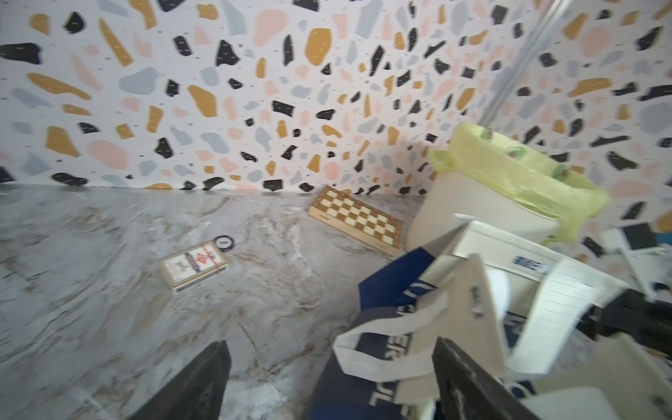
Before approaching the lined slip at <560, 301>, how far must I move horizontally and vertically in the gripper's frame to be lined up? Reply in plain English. Move the gripper 24.0cm right and 9.6cm down.
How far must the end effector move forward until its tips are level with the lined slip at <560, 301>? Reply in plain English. Roughly 12.1cm ahead of the tips.
